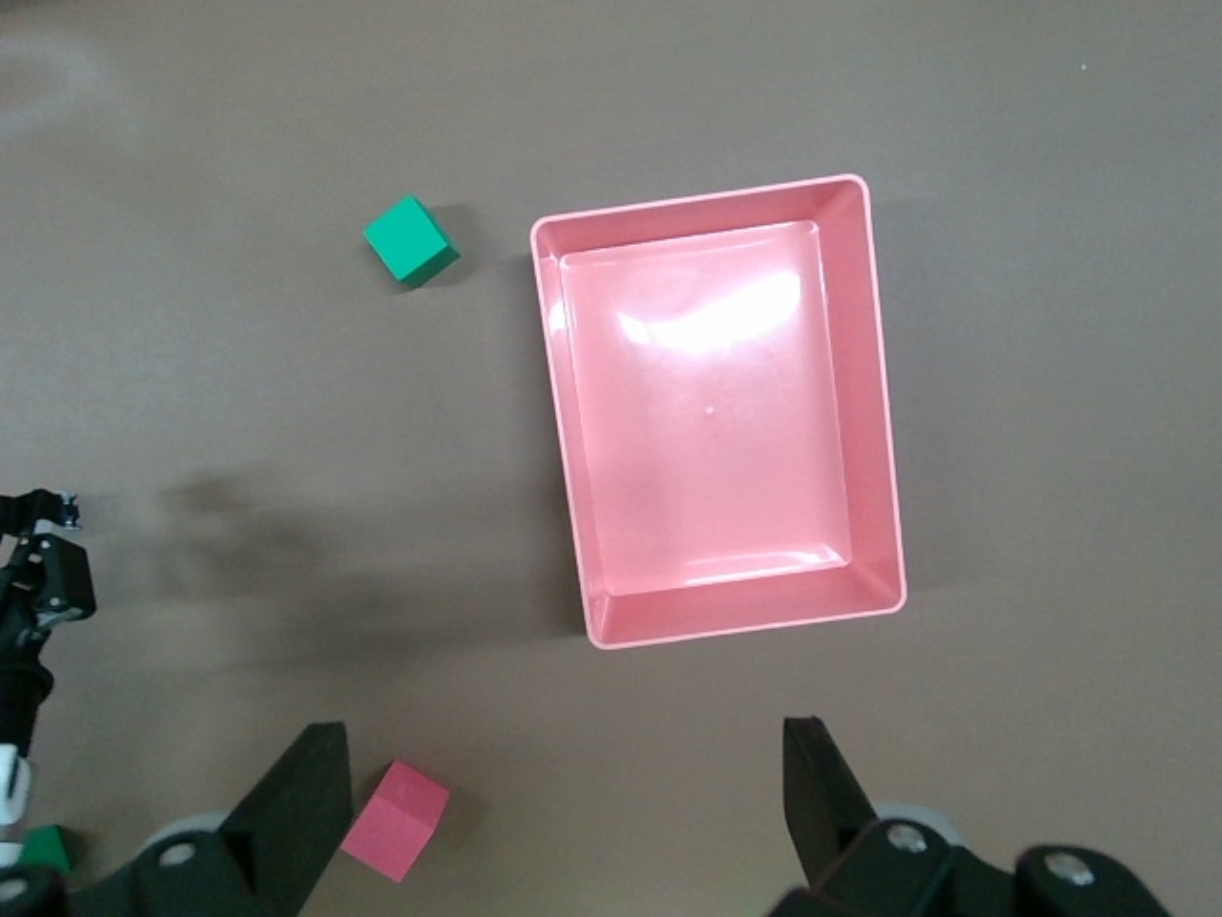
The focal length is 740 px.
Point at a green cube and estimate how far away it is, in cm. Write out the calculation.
Pixel: (413, 247)
Opposite edges: (388, 212), (434, 275)
Apparent span = √((434 − 388)² + (275 − 212)²) = 78 px
Physical span ≈ 6.0 cm
Depth = focal length × physical span / apparent span = 740 × 6.0 / 78 = 56.9 cm
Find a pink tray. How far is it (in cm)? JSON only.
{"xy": [715, 329], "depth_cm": 62.2}
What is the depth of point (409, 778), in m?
0.67
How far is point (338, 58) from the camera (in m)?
0.60
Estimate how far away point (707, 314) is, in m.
0.62
